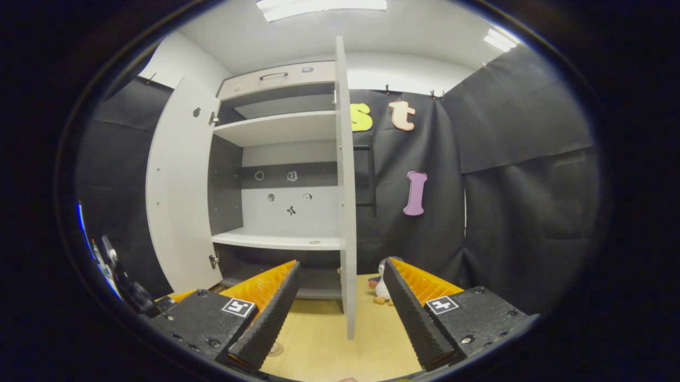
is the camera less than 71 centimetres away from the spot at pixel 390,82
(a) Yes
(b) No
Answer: b
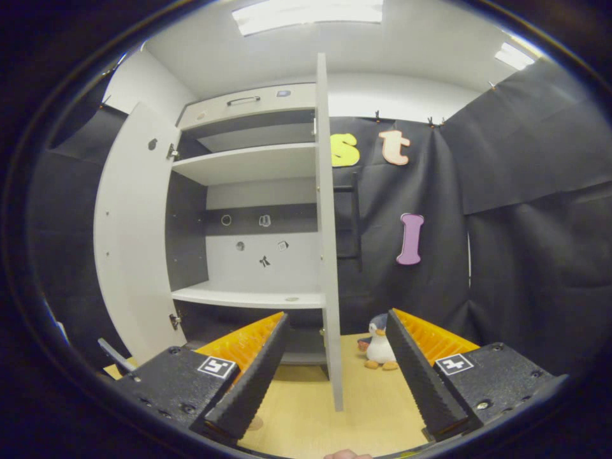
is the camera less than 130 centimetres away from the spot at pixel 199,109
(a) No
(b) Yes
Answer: b
